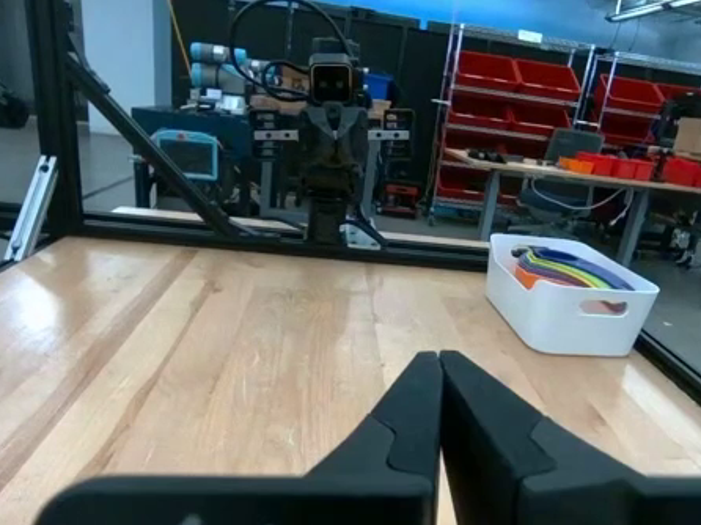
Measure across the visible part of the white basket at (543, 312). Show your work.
Real size ≈ 18.7 cm
Opposite edges: (487, 289), (651, 305)
Size in pixels = √((651 - 487)² + (305 - 289)²) = 165 px
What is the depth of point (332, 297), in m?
0.60
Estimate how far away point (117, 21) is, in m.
4.20
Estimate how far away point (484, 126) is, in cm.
369.2
